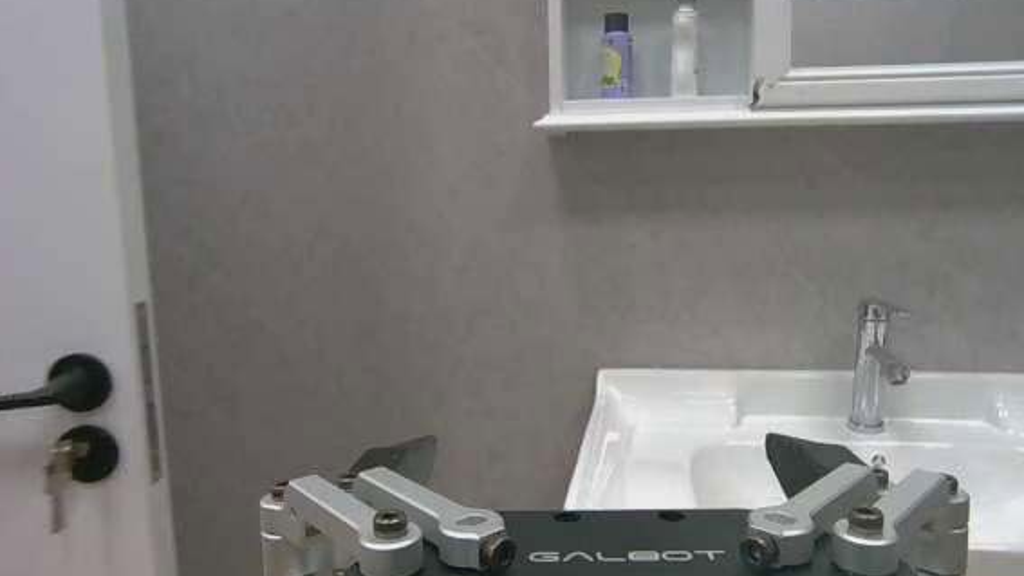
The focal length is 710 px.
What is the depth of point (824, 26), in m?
0.896
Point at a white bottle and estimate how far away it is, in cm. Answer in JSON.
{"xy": [685, 22], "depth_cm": 92.9}
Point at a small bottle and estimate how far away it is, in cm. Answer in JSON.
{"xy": [618, 46], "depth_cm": 93.5}
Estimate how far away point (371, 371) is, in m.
1.101
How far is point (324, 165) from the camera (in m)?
1.066
